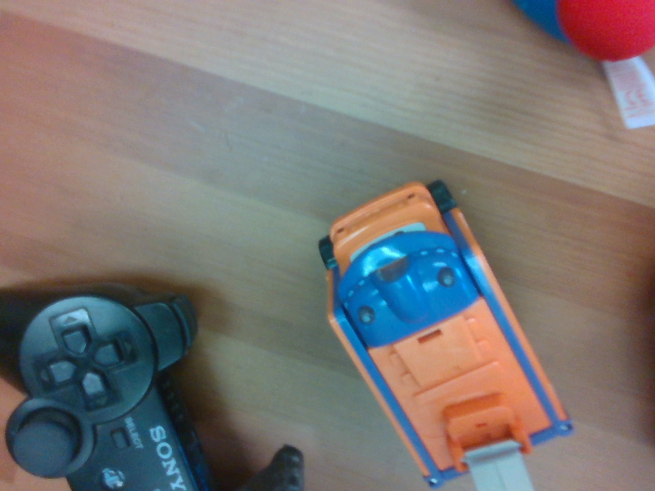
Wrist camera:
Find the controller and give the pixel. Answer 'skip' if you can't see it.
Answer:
97,393
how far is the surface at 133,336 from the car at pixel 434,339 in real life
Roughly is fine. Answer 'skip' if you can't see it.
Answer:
4 in
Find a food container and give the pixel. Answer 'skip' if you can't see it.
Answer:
skip
